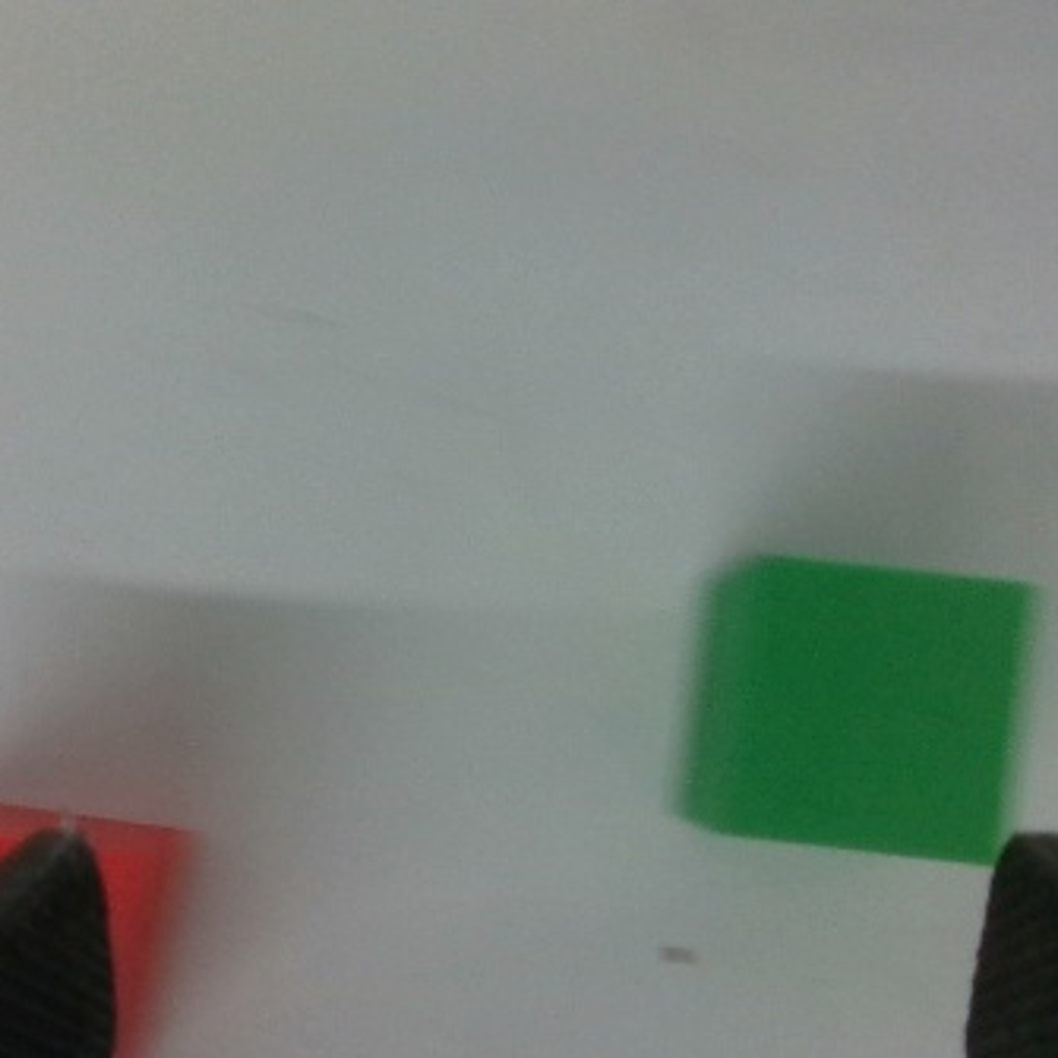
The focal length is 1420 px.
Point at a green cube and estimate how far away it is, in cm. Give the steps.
Pixel: (854, 731)
Opposite edges: (840, 843), (872, 570)
Size in pixels = sqrt((872 - 840)^2 + (843 - 570)^2) = 275 px
Actual size ≈ 4.7 cm
Depth = focal length * actual size / size in pixels = 1420 * 4.7 / 275 = 24.3 cm
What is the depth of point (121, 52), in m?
0.317
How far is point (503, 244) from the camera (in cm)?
31.2
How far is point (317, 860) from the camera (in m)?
0.290
